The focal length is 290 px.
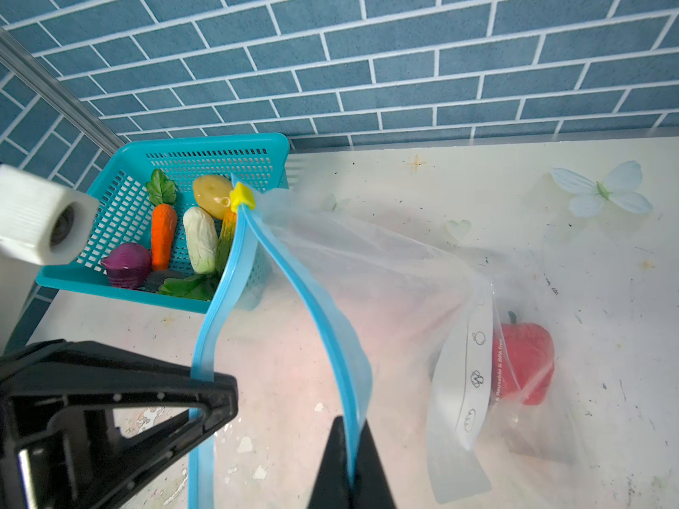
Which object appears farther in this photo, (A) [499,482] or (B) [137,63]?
(B) [137,63]

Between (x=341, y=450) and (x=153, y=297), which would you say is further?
(x=153, y=297)

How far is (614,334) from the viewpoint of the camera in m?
0.302

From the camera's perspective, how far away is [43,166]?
1.928 feet

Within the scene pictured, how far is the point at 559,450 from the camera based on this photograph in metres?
0.269

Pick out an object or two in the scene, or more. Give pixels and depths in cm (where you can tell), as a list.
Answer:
- matt yellow slider (242,196)
- basket (214,143)
- zip-top bag (372,272)
- toy carrot (164,233): 52.2 cm
- smooth blue zipper (342,348): 8.4 cm

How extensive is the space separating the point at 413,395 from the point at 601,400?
0.187 metres

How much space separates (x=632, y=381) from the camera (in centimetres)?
28.0

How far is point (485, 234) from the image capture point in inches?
15.50

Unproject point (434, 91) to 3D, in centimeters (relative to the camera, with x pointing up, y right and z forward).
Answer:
(23.4, 14.8, 44.8)

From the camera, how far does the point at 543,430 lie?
279 millimetres

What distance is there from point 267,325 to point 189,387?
290 millimetres

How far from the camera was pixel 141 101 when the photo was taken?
591 millimetres

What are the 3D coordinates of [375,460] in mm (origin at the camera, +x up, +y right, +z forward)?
(-50, 9, 72)

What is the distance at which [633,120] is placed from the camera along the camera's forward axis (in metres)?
0.421

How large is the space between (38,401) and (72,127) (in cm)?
75.8

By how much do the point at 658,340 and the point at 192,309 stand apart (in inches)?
19.88

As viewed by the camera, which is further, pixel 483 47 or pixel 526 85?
pixel 526 85
